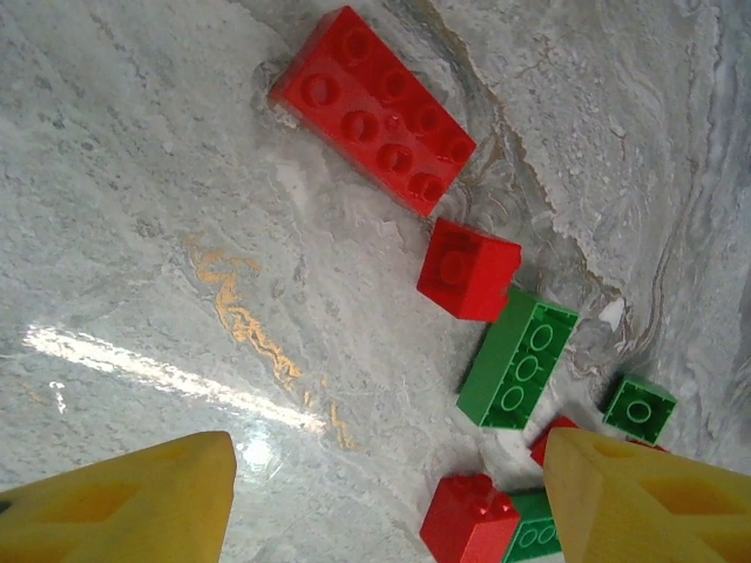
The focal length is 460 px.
Camera's view: is leftward or rightward the way to push the small green cube at (640, 408) so it ends up touching the long red brick at (376, 112)?
[A] rightward
[B] leftward
[B]
If the green brick at (516, 358) were nudged away from the picture's centre line, which way would it travel, right or left?
[A] left
[B] right
[B]
To approach the long red brick at (376, 112) from the side away from the small green cube at (640, 408), do I come in from the right or left, in the camera view?
[A] left
[B] right
[A]
Should the photographer's focus distance for the small green cube at (640, 408) be set farther or nearer compared with that for the long red brick at (376, 112)?
[A] farther
[B] nearer
[A]
Would an on-camera flash light the small green cube at (640, 408) more strongly than the small red brick at (467, 270)?
[A] no
[B] yes
[A]
